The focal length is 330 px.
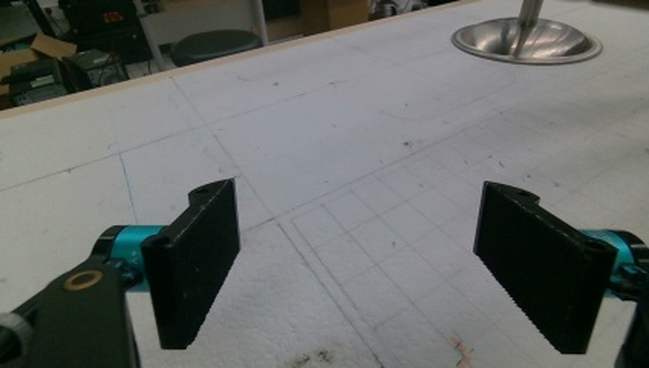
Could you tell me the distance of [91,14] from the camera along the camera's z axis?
205.0 centimetres

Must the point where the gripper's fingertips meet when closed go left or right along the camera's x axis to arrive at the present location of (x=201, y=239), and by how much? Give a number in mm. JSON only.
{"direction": "left", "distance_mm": 39}

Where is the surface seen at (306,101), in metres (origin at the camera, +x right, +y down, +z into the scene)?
(-0.016, -0.072, 0.291)

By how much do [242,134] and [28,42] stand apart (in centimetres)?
242.1

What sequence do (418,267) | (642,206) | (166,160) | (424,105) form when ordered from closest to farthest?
(418,267) < (642,206) < (166,160) < (424,105)

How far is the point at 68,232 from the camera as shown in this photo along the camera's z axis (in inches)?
7.15

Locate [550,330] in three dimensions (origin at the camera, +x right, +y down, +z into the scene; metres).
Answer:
(0.046, 0.030, 0.068)

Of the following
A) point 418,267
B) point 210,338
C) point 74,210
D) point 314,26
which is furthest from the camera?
point 314,26

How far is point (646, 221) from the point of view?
6.48 inches

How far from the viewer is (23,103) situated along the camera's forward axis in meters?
1.116

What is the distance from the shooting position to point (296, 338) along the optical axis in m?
0.129

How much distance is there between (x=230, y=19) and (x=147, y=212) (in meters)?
1.828

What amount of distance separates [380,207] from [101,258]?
135 millimetres

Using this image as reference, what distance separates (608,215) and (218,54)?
106.3cm

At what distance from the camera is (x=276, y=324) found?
0.134m

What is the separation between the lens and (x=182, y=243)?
2.83 inches

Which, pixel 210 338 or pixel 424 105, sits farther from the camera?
pixel 424 105

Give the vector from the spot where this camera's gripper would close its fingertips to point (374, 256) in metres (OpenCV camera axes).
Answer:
(0.014, 0.027, 0.044)

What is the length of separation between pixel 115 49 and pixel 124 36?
113 mm

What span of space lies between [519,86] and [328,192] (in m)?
0.216

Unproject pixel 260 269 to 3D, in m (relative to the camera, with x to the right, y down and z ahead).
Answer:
(-0.030, 0.040, 0.156)

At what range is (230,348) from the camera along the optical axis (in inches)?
5.02

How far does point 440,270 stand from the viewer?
14.9 cm

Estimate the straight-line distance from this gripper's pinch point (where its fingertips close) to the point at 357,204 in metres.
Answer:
0.073

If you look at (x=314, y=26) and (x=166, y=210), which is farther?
(x=314, y=26)

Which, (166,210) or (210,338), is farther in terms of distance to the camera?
(166,210)

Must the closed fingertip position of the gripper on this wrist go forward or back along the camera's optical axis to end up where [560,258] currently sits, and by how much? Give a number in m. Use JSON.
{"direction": "back", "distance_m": 0.050}
